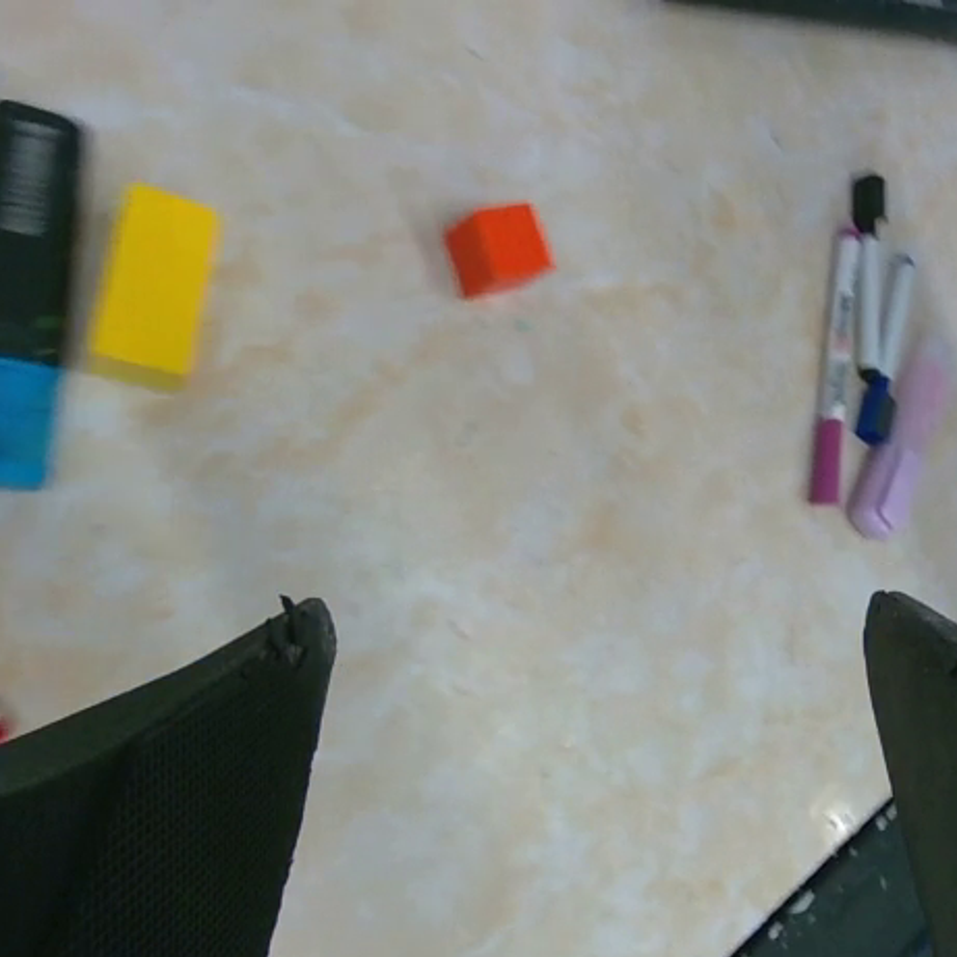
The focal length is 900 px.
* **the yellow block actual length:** 2.1 inches
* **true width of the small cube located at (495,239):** 1.3 inches
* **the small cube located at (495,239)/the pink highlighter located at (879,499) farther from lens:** The pink highlighter
